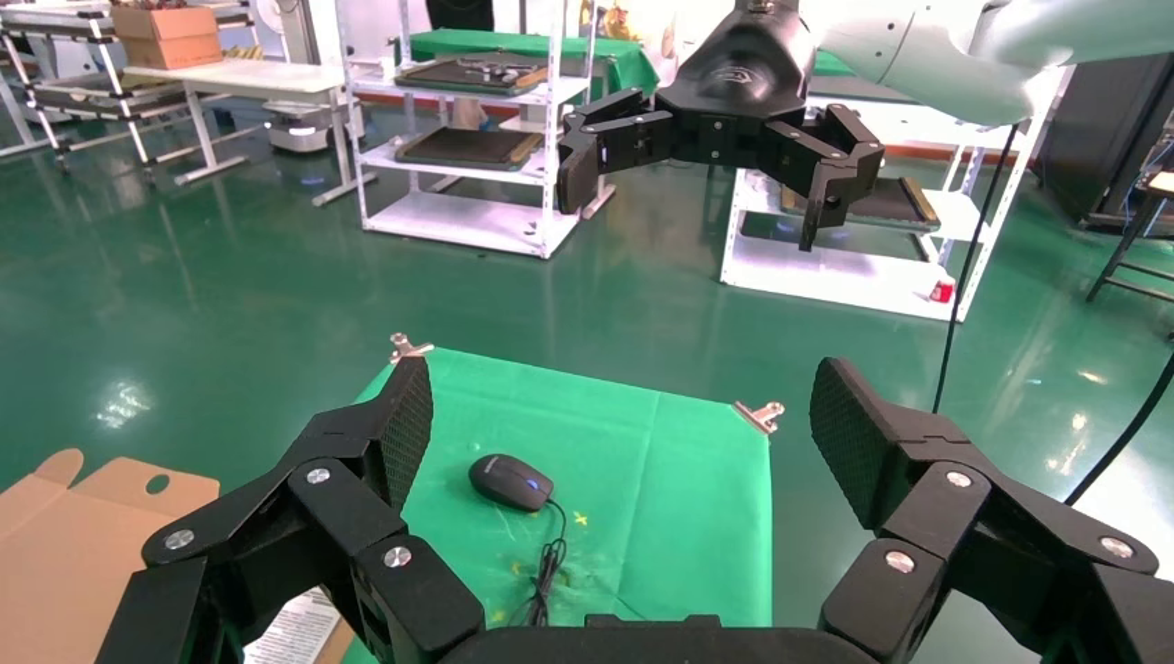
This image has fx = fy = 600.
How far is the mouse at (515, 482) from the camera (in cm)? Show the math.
Real size ≈ 10.1 cm
Opposite edges: (470, 468), (550, 494)
Size in the image = sqrt((550 - 470)^2 + (494 - 468)^2) = 84 px
Depth = focal length * real size / size in the image = 600 * 10.1 / 84 = 72.1 cm
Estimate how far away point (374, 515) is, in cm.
9.6
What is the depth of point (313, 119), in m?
3.98
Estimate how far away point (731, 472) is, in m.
0.79
